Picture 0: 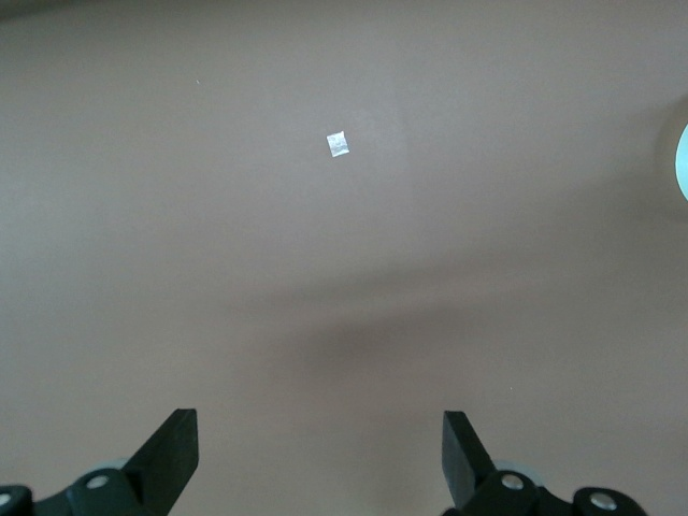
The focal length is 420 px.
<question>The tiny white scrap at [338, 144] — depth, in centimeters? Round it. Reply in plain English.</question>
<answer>The depth of the tiny white scrap at [338, 144] is 57 cm.</answer>
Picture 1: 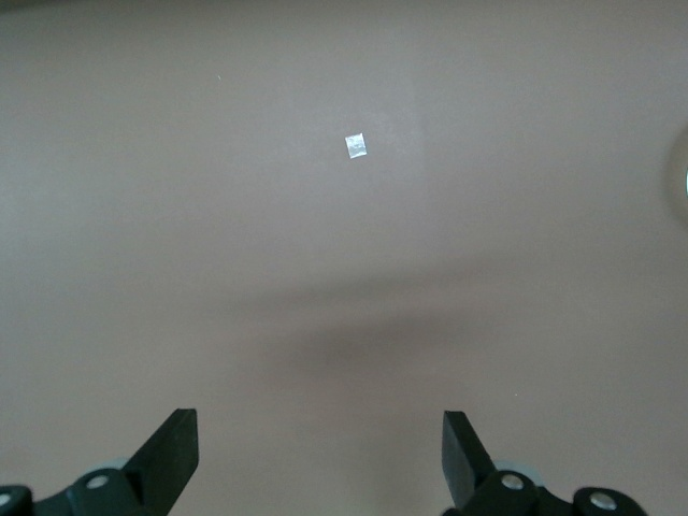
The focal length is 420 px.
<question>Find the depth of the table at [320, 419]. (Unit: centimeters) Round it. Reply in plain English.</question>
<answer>The estimated depth of the table at [320, 419] from the camera is 64 cm.</answer>
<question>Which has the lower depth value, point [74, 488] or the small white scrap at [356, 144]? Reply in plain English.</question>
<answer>Out of point [74, 488] and the small white scrap at [356, 144], closest to the camera is point [74, 488].</answer>
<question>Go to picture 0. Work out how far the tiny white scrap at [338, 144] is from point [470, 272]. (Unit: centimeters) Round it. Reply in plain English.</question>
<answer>The distance separating the tiny white scrap at [338, 144] and point [470, 272] is roughly 26 cm.</answer>
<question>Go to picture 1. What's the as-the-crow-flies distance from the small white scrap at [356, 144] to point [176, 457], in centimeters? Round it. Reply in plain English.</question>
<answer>Taking depth into account, the small white scrap at [356, 144] and point [176, 457] are 50 cm apart.</answer>
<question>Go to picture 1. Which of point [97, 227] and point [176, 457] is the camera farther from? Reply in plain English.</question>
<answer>Of the two, point [97, 227] and point [176, 457], the farther is point [97, 227].</answer>
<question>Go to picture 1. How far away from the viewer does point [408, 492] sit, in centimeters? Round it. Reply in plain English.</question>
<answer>Looking through the camera, point [408, 492] is about 66 cm away.</answer>
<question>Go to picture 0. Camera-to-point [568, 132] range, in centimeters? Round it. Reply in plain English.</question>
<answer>Measured from the camera, point [568, 132] is 56 cm away.</answer>
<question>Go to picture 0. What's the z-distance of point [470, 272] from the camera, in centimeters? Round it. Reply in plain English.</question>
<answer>Point [470, 272] sits 59 cm from the camera.</answer>
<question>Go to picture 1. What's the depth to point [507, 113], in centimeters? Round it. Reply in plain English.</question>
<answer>Point [507, 113] lies at roughly 56 cm from the camera.</answer>
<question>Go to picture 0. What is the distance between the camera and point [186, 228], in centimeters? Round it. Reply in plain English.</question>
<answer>The camera is separated from point [186, 228] by 60 cm.</answer>
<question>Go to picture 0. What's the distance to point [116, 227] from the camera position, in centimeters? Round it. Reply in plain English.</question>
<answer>The range from the camera to point [116, 227] is 61 cm.</answer>
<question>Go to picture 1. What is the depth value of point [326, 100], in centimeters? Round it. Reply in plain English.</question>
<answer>The camera sees point [326, 100] at a depth of 57 cm.</answer>
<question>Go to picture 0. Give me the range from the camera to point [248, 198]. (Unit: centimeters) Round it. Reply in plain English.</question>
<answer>The distance between the lens and point [248, 198] is 59 cm.</answer>
